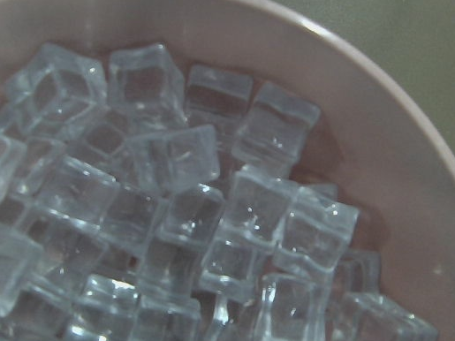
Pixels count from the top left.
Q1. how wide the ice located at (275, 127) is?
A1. around 2.2 cm

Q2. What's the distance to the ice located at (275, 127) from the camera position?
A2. around 13.9 cm

